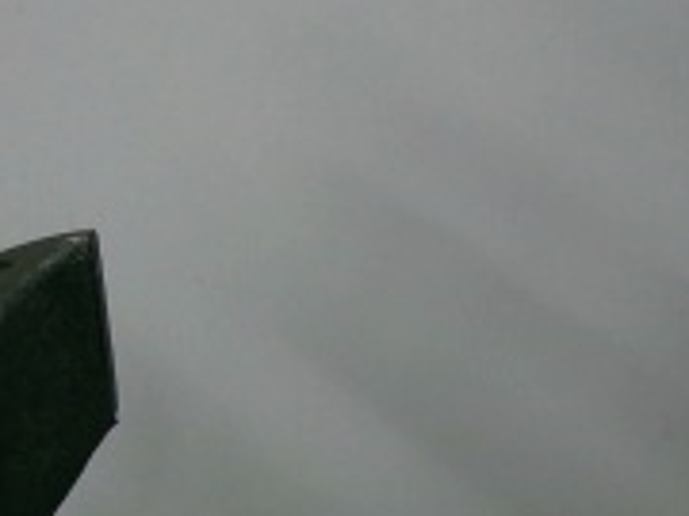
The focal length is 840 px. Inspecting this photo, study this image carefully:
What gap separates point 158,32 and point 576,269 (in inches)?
3.41

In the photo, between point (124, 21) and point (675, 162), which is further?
point (124, 21)

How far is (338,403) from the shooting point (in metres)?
0.131

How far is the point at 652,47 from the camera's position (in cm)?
13.8

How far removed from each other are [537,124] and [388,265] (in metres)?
0.035

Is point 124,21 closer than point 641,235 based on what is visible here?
No

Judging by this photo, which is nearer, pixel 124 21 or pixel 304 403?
pixel 304 403

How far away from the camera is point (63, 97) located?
0.154 m

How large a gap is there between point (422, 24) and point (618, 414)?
0.075 metres

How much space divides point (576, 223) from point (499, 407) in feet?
0.105

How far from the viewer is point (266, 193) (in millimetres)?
143

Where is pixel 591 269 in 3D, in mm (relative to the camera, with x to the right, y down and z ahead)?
(39, 2, 130)

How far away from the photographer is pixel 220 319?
13.8 cm

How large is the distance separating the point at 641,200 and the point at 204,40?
82 millimetres

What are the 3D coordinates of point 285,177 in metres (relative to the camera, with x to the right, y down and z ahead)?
(-0.010, -0.014, 0.143)

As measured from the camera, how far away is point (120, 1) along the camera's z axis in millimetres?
158

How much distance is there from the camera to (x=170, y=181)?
0.146 metres

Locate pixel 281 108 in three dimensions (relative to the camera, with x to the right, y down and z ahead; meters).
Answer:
(-0.011, -0.026, 0.146)

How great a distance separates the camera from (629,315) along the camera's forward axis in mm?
127

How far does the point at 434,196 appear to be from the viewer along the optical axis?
0.137 meters
